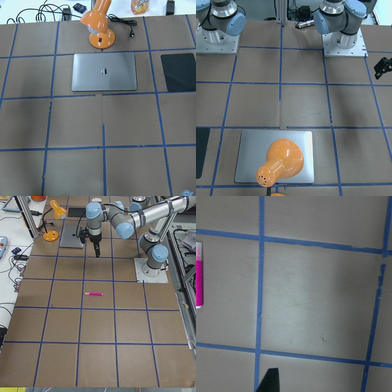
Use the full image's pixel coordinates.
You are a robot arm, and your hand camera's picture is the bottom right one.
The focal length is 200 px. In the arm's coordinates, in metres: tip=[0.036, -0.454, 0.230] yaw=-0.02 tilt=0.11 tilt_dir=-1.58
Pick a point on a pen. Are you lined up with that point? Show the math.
Pen: at (197, 274)
Going straight down, the gripper lands at: (329, 302)
Gap right in the picture ~ -0.252 m
Gap up in the picture ~ 0.059 m
Picture right, in the arm's axes = (cos(yaw), sin(yaw)) = (cos(-0.02), sin(-0.02)) = (1.000, -0.020)
Picture up, in the arm's axes = (-sin(yaw), cos(yaw)) = (0.020, 1.000)
Move = gap right * picture right + gap up * picture up = -0.252 * (1.000, -0.020) + 0.059 * (0.020, 1.000) = (-0.251, 0.064) m
Target = tip + move = (0.036, -0.454) + (-0.251, 0.064) = (-0.215, -0.390) m
Distance to move = sqrt((-0.251)**2 + 0.064**2) = 0.259 m
Lined up (within 0.02 m)? 0.259 >= 0.02, so no
